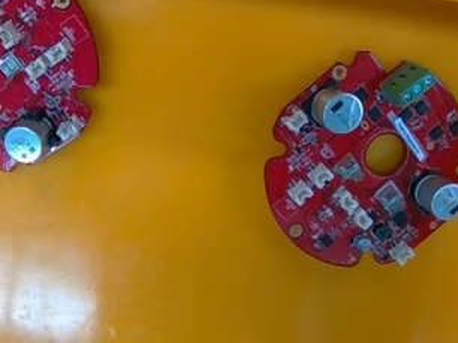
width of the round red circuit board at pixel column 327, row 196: 9.0 cm
